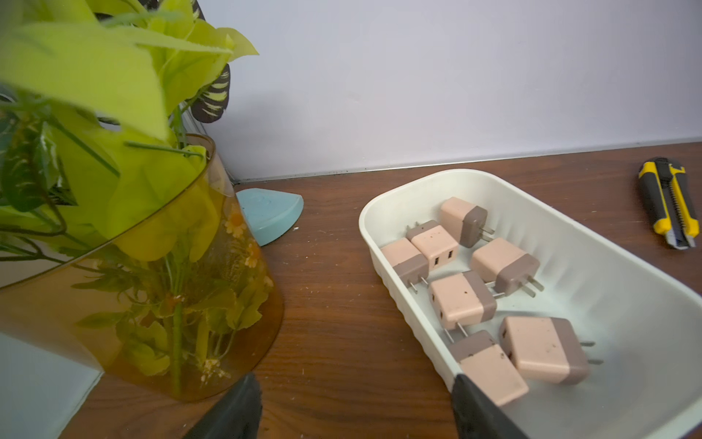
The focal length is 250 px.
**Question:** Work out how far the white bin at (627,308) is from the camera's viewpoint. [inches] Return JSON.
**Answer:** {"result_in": 7.2}

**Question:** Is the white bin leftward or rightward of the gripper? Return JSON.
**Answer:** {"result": "right"}

